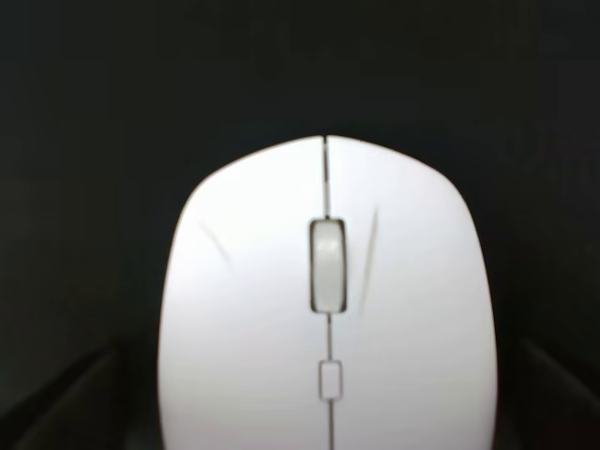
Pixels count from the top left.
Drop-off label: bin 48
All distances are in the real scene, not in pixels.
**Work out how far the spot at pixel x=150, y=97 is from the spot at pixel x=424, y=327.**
Somewhere around 2.8 in.

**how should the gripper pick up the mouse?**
Gently, by its left and right sides

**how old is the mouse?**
Can't tell its age from a photo.

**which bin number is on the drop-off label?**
The label says bin 48.

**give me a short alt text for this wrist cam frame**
White computer mouse on a dark surface

